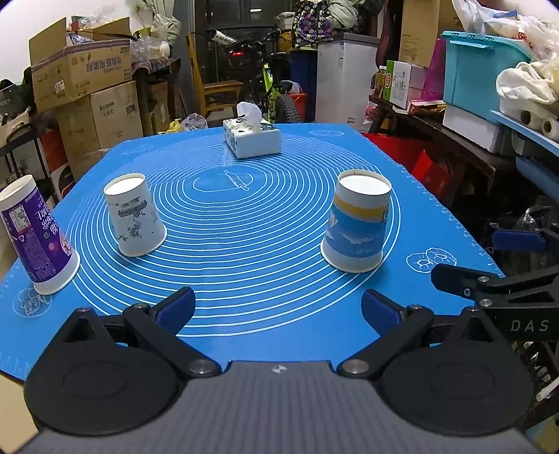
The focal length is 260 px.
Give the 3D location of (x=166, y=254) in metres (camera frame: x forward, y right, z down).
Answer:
(0.272, -0.126, 0.031)

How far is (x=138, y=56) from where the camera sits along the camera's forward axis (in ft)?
3.294

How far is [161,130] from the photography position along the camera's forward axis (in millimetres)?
1576

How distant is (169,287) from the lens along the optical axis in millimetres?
235

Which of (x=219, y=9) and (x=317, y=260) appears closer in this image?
(x=317, y=260)

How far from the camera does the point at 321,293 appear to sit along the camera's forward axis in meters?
0.232

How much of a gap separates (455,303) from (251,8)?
3.415m

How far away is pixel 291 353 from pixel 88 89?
1.135 m

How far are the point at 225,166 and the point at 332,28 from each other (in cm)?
196.7

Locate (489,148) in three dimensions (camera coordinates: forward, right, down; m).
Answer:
(0.560, 0.620, -0.231)

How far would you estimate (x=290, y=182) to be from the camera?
40.4cm

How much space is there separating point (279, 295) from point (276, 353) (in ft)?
0.189

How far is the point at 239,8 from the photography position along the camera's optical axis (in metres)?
2.252

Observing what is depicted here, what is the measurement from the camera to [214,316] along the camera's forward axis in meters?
0.211

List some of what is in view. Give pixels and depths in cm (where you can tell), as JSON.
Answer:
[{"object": "bicycle", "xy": [273, 80], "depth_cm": 114.9}, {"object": "purple cup", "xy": [35, 238]}, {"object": "blue mat", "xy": [266, 244], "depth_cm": 28.5}, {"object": "tissue box", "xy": [253, 136], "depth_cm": 46.2}]

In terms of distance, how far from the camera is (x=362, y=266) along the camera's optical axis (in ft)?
0.809

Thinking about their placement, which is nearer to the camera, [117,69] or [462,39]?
[462,39]

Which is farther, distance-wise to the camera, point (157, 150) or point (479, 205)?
point (479, 205)
